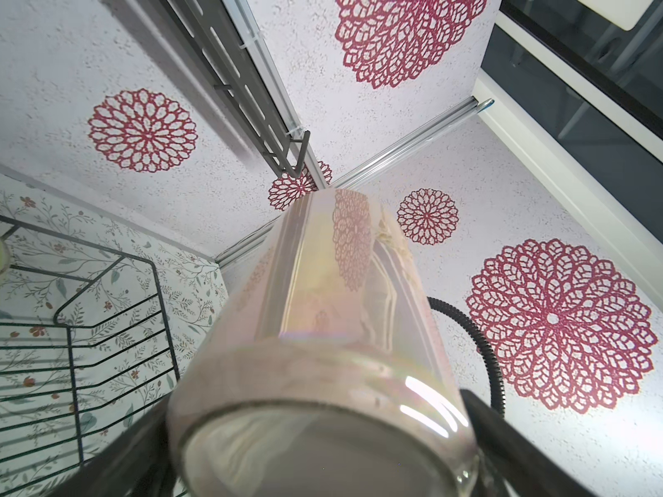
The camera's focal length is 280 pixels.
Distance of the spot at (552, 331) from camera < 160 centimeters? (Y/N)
Y
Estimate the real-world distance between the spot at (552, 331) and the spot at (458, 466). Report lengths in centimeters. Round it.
around 81 centimeters
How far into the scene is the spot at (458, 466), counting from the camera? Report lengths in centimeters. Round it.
around 7 centimeters
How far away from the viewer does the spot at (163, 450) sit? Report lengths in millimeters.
around 78 millimeters
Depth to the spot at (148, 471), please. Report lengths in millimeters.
around 73 millimeters
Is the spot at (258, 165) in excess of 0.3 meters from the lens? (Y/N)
Y
